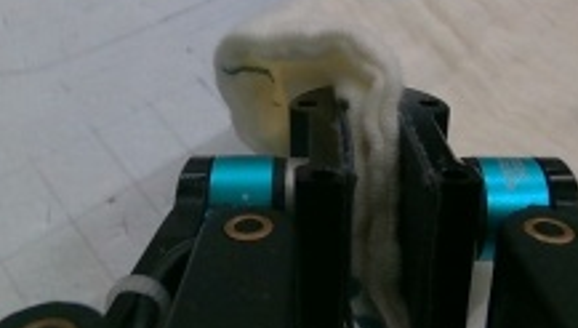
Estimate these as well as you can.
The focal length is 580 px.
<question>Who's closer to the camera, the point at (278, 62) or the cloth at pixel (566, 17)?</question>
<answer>the point at (278, 62)</answer>
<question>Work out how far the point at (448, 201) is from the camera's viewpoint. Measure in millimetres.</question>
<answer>79 mm</answer>
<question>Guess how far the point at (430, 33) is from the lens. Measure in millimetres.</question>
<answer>166 mm</answer>
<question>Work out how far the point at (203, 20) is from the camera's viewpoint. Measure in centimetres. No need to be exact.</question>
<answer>22 cm</answer>
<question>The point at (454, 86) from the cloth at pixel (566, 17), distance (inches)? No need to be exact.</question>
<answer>2 in</answer>
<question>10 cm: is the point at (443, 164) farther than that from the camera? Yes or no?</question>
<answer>no</answer>
